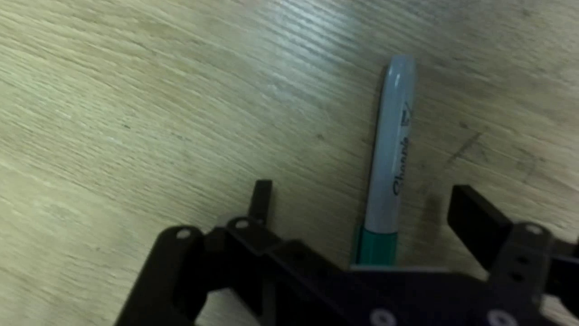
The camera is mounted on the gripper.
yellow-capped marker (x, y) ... No yellow-capped marker in this image.
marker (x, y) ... 390,154
